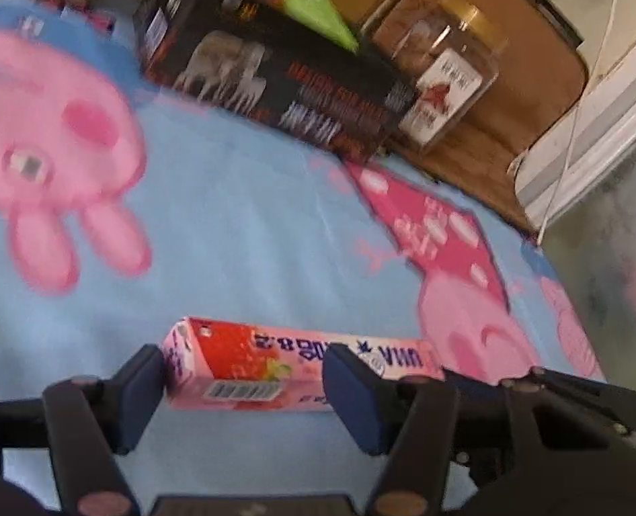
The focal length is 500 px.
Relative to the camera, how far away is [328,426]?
20.4 centimetres

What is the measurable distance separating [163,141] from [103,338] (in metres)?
0.13

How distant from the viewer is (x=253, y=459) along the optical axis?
170 millimetres

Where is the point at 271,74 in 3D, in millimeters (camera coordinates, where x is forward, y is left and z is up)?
(307, 28, 118)

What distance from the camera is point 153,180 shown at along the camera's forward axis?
0.740ft

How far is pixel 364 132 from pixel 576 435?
1.056 feet

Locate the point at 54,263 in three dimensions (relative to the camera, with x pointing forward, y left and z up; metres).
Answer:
(0.161, 0.094, -0.003)

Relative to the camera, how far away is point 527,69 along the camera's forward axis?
59.8cm

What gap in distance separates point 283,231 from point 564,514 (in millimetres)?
224

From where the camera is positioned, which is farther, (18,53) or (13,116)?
(18,53)

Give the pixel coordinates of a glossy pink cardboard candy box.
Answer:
(294, 369)

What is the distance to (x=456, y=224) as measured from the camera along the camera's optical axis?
46.5 centimetres

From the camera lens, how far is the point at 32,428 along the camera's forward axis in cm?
8.0

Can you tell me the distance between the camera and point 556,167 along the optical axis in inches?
28.22

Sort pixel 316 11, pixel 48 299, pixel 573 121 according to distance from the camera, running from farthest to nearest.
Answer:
pixel 573 121, pixel 316 11, pixel 48 299

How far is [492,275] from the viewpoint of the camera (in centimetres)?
44.2

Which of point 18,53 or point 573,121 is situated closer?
point 18,53

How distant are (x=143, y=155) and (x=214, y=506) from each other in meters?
0.20
